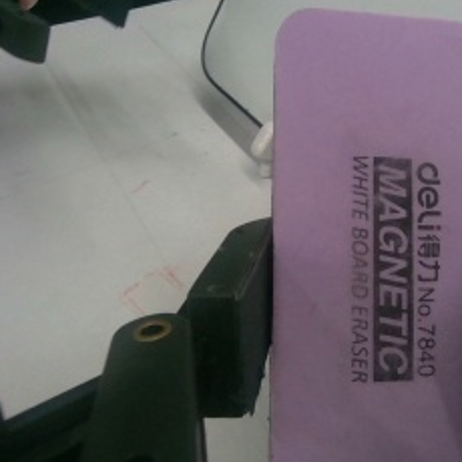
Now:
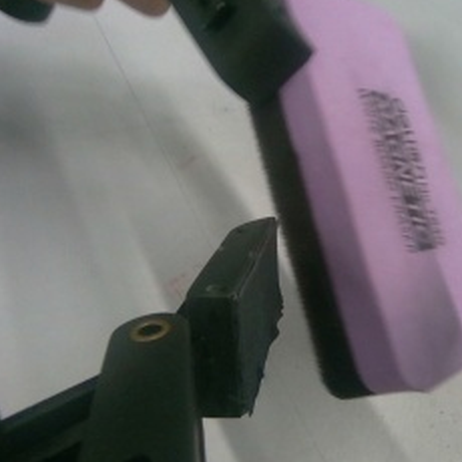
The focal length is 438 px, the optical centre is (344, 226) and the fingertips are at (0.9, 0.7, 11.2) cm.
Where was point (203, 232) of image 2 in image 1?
[156, 245]
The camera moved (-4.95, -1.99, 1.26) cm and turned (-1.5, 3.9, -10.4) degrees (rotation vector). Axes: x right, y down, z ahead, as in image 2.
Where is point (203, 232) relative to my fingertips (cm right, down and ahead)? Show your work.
In image 1: (156, 245)
Lens distortion: small
With the camera's turn undone = (156, 245) rotated by (1.5, -3.9, 10.4) degrees = (120, 196)
Disparity in x = 120 - 203 = -83 px
Pixels from centre = 120 - 344 = -224 px
Depth = (focal length × move right - pixels from centre × move ahead) / disparity = (438 × (-4.95) - (-224) × 1.26) / (-83) = (-2168.1 - (-282.24)) / (-83) = -1885.86 / (-83) = 22.7 cm
Right of the camera = (x - centre x) × depth / focal length = (203 - 344) × 22.7 / 438 = -7.3 cm
Down from the camera = (y - centre y) × depth / focal length = (232 - 226) × 22.7 / 438 = 0.3 cm
From the fingertips = (right, down, depth) - fingertips = (-7.3, 0.3, 22.7) - (0.9, 0.7, 11.2) = (-8.2, -0.4, 11.5) cm
Between the fingers? no
